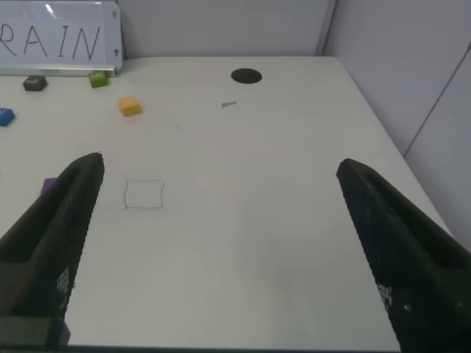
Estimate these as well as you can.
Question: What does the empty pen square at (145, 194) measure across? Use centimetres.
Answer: 4.8

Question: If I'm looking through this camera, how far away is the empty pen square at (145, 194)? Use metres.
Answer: 0.409

